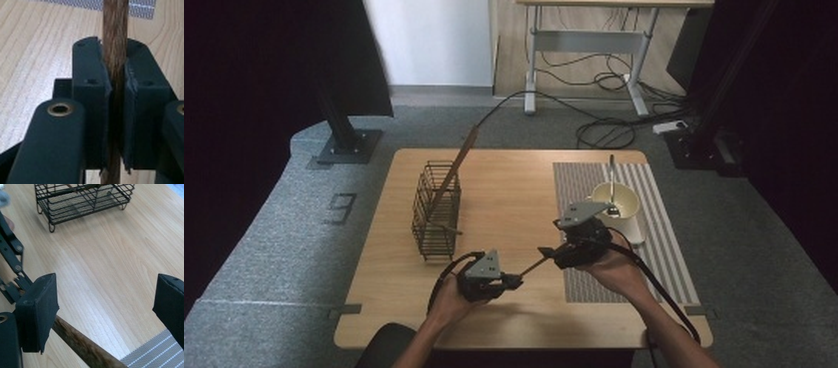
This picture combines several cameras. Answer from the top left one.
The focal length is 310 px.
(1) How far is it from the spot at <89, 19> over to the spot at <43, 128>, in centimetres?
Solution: Roughly 16 cm
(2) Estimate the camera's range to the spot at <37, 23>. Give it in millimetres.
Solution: Roughly 218 mm
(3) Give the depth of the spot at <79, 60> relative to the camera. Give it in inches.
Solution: Roughly 4 in
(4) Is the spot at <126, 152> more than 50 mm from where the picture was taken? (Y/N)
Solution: Y
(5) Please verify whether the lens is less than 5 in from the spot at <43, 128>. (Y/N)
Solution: Y
